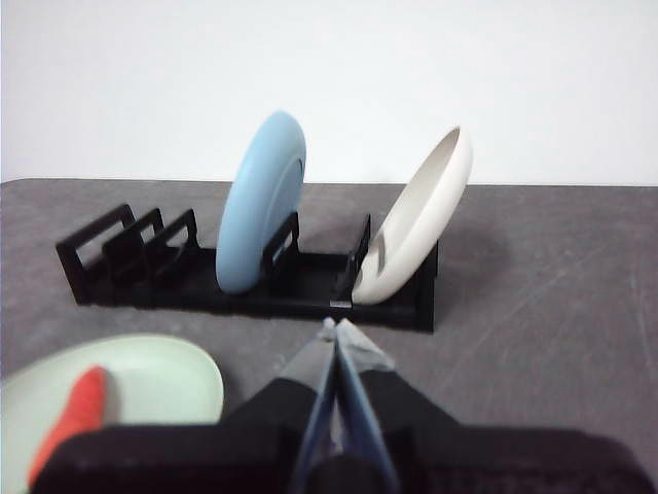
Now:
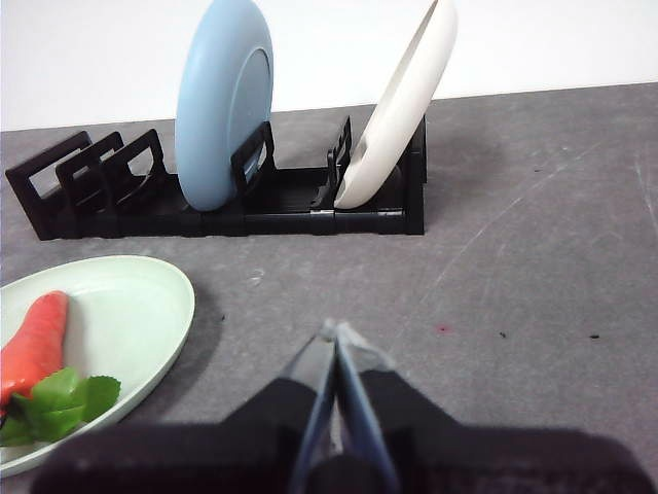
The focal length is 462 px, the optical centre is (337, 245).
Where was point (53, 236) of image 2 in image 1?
[90, 302]
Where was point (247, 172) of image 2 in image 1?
[274, 257]
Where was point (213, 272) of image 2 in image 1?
[237, 356]
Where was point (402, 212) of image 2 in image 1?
[414, 311]
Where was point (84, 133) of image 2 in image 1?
[127, 206]
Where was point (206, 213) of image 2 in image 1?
[234, 296]
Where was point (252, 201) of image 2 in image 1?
[276, 284]
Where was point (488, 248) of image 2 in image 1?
[492, 355]
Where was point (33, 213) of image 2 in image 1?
[74, 279]
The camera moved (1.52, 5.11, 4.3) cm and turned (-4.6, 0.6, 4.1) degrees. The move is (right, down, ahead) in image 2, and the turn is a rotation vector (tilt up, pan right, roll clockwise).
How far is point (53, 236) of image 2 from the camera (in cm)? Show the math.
In image 1: (90, 302)
Lens distortion: small
With the camera's turn undone = (90, 302) rotated by (4.6, -0.6, -4.1) degrees = (89, 282)
Parallax in y = 282 − 236 = 46 px
Pixels from centre = 282 − 245 = 37 px
Depth = (focal length × move down − pixels from centre × move ahead) ÷ parallax = (462 × 5.11 − 37 × 4.3) ÷ 46 = (2360.82 − 159.1) ÷ 46 = 2201.72 ÷ 46 = 47.9 cm
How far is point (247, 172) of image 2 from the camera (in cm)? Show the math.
In image 1: (274, 257)
Lens distortion: small
With the camera's turn undone = (274, 257) rotated by (4.6, -0.6, -4.1) degrees = (269, 225)
Parallax in y = 225 − 172 = 53 px
Pixels from centre = 225 − 245 = -20 px
Depth = (focal length × move down − pixels from centre × move ahead) ÷ parallax = (462 × 5.11 − (-20) × 4.3) ÷ 53 = (2360.82 − (-86)) ÷ 53 = 2446.82 ÷ 53 = 46.2 cm
